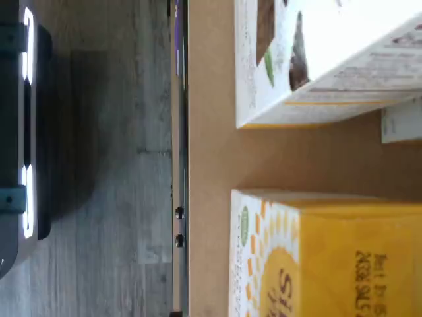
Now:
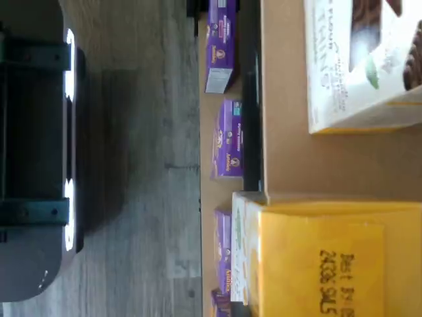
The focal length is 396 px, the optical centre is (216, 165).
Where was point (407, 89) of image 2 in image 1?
[292, 90]
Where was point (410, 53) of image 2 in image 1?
[293, 49]
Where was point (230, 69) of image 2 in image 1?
hidden
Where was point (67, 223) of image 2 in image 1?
[25, 211]
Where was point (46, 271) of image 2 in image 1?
[2, 260]
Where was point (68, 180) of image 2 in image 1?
[27, 166]
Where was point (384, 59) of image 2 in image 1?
[277, 54]
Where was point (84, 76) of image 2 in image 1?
[49, 57]
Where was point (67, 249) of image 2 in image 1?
[26, 237]
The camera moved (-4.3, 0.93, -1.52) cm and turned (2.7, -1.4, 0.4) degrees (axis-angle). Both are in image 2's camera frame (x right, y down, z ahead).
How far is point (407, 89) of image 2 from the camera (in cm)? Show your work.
Same point in image 1: (292, 90)
Lens distortion: small
Corrected for the turn = (292, 90) rotated by (-2.7, 1.4, -0.4) degrees = (301, 108)
Disparity in x = 301 - 407 = -106 px
Pixels from centre = 301 - 216 = 85 px
Depth = (focal length × move right - pixels from centre × move ahead) / disparity = (396 × (-4.3) - 85 × (-1.52)) / (-106) = (-1702.8 - (-129.2)) / (-106) = -1573.6 / (-106) = 14.8 cm
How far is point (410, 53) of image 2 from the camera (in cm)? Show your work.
Same point in image 1: (293, 49)
Lens distortion: small
Corrected for the turn = (293, 49) rotated by (-2.7, 1.4, -0.4) degrees = (301, 68)
Disparity in x = 301 - 410 = -109 px
Pixels from centre = 301 - 216 = 85 px
Depth = (focal length × move right - pixels from centre × move ahead) / disparity = (396 × (-4.3) - 85 × (-1.52)) / (-109) = (-1702.8 - (-129.2)) / (-109) = -1573.6 / (-109) = 14.4 cm
